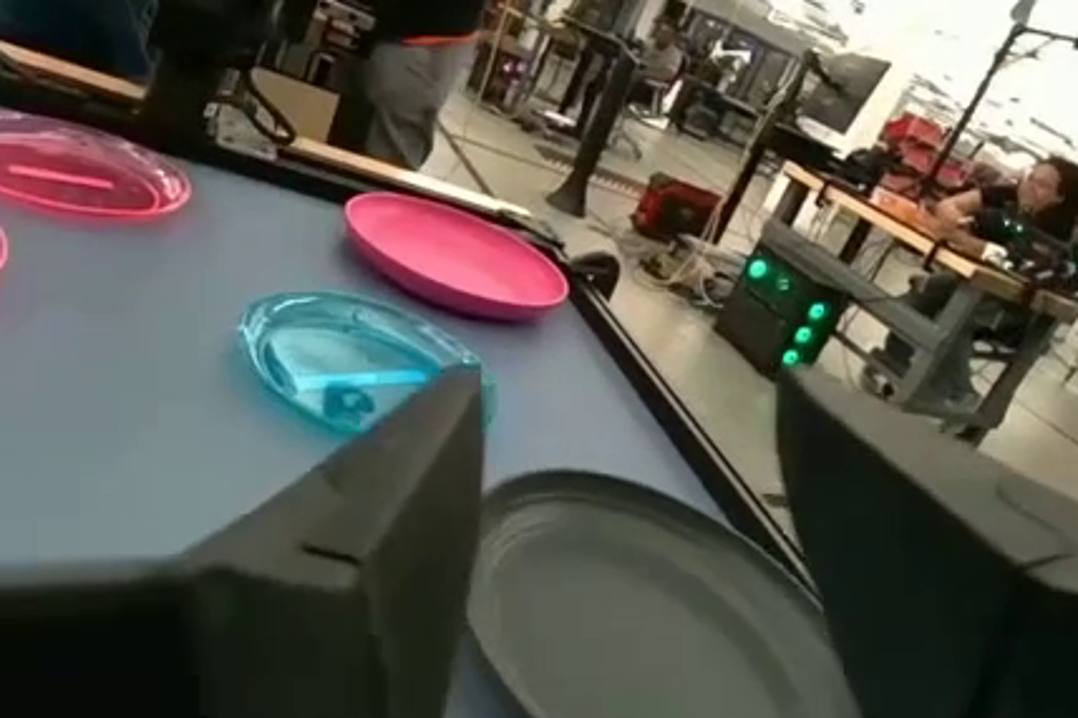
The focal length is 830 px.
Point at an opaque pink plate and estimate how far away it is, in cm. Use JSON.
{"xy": [457, 260], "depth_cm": 72.5}
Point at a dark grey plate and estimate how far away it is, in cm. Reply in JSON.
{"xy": [648, 633], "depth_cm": 37.4}
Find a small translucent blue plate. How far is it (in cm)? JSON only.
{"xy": [346, 353], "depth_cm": 50.1}
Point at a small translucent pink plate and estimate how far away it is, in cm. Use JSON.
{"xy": [39, 159], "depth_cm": 56.5}
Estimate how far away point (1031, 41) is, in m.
4.330
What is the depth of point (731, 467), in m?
0.547
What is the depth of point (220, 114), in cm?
74.6
